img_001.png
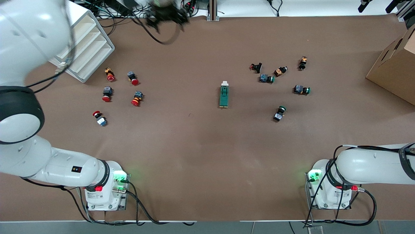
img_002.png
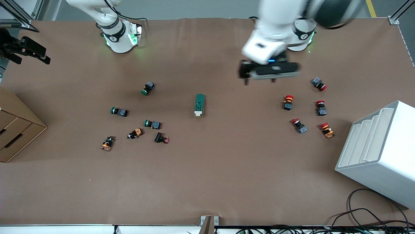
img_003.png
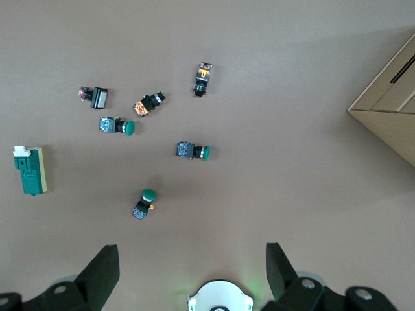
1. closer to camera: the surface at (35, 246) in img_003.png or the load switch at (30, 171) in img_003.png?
The load switch at (30, 171) in img_003.png.
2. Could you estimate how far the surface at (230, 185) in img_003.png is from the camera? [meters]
About 0.658 m.
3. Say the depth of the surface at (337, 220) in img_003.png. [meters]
About 0.668 m.
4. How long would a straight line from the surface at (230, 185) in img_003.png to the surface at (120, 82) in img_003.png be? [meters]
About 0.379 m.
